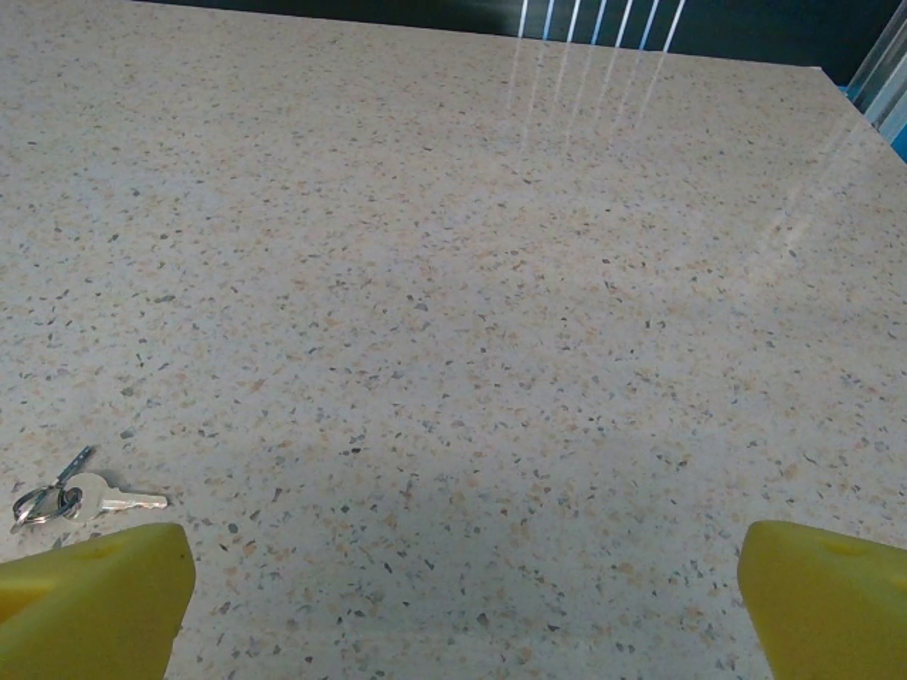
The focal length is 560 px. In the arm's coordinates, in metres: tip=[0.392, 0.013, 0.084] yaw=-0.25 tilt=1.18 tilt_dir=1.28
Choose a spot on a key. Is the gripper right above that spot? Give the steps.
Key: pixel (99, 499)
Spot straight below the gripper: (435, 654)
Error right in the picture ≈ -0.103 m
Error up in the picture ≈ 0.040 m
Picture right, in the arm's axes = (cos(yaw), sin(yaw)) = (cos(-0.25), sin(-0.25)) = (0.969, -0.247)
Picture up, in the arm's axes = (-sin(yaw), cos(yaw)) = (0.247, 0.969)
Move = error right * picture right + error up * picture up = -0.103 * (0.969, -0.247) + 0.040 * (0.247, 0.969) = (-0.090, 0.064) m
Target = tip + move = (0.392, 0.013) + (-0.090, 0.064) = (0.302, 0.077) m
Length of the move = sqrt((-0.090)^2 + 0.064^2) = 0.110 m
Lined up (within 0.02 m)? 0.110 >= 0.02, so no
